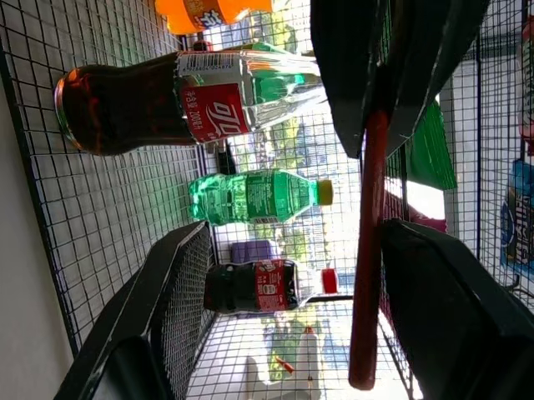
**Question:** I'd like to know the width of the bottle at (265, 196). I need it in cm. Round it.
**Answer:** 6 centimetres

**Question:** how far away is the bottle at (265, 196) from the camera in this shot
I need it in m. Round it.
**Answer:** 0.35 metres

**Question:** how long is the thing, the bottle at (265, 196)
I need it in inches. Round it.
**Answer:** 6 inches

